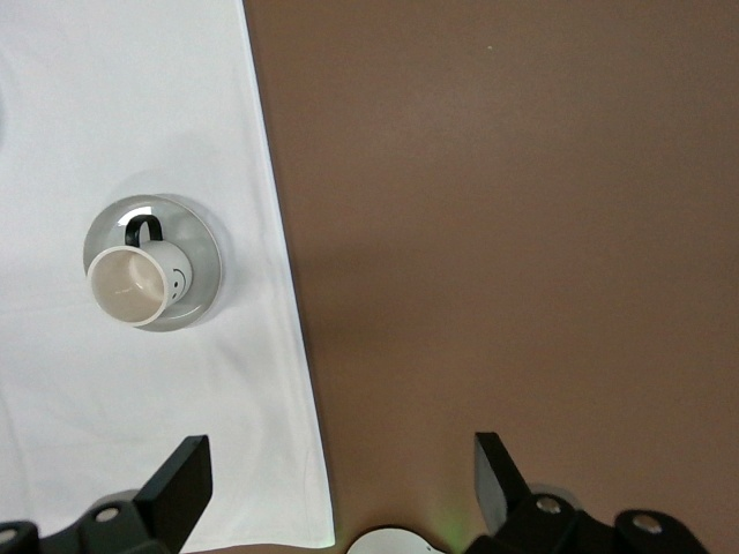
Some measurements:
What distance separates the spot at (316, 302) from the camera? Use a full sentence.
The z-distance from the camera to the spot at (316, 302) is 23.7 in.
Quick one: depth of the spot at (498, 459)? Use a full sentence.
From the viewpoint of this photo, the spot at (498, 459) is 5.0 in away.
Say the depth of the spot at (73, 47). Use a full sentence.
The range from the camera to the spot at (73, 47) is 21.4 in.
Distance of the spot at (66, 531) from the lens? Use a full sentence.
The range from the camera to the spot at (66, 531) is 4.2 in.
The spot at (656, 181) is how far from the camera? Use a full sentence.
The distance between the camera and the spot at (656, 181) comes out to 21.7 in.
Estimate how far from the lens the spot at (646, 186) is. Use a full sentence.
The spot at (646, 186) has a depth from the camera of 21.8 in.
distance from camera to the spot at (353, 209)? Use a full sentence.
The camera depth at the spot at (353, 209) is 22.6 in.
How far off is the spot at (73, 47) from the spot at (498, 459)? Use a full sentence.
The distance separating the spot at (498, 459) and the spot at (73, 47) is roughly 26.4 in.
